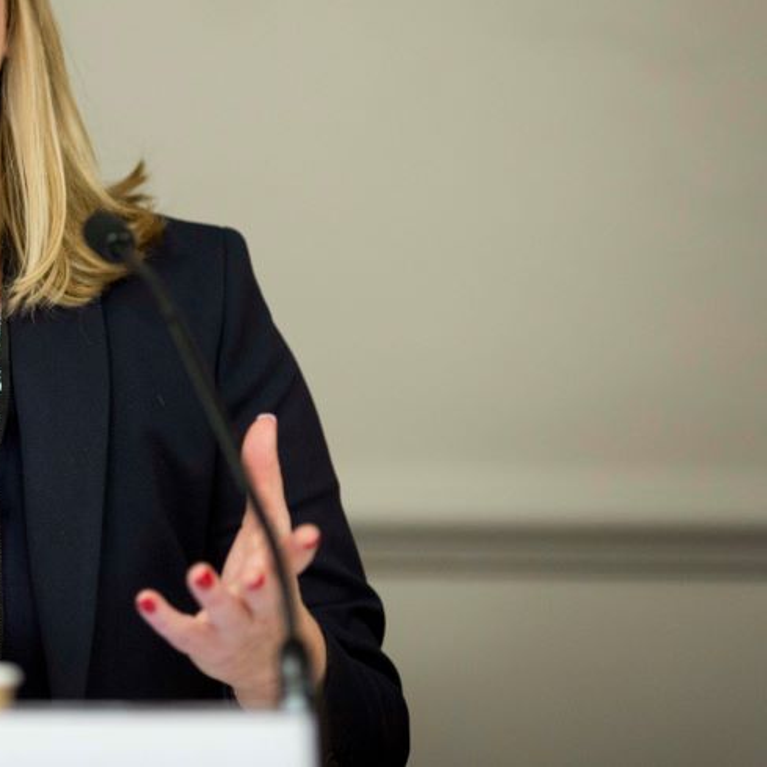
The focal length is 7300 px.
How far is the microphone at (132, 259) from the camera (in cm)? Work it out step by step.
Edges: (103, 211), (316, 708)
True span across the line of sight ≈ 24.2 cm
Span in pixels = sqrt((316 - 103)^2 + (708 - 211)^2) = 541 px
Depth = focal length * true span / span in pixels = 7300 * 24.2 / 541 = 326.5 cm
